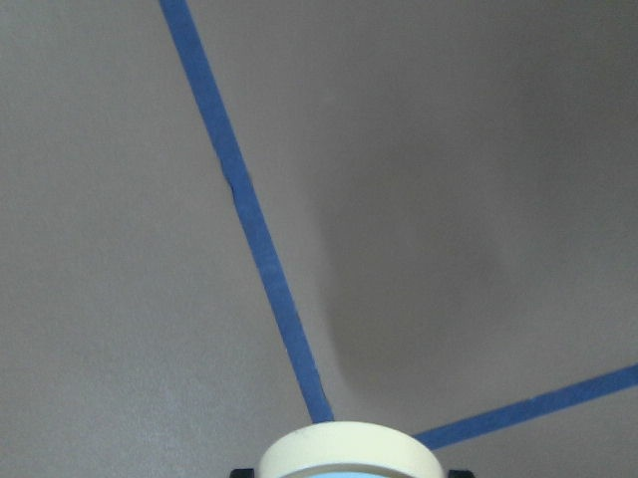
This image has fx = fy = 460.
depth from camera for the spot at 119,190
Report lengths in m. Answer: approximately 0.214 metres
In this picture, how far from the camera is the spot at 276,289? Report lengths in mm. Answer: approximately 216 millimetres
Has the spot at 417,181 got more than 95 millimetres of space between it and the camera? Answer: yes
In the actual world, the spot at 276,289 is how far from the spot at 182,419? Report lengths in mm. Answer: approximately 76 millimetres
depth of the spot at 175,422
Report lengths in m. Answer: approximately 0.219 metres
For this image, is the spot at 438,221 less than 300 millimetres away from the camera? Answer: yes
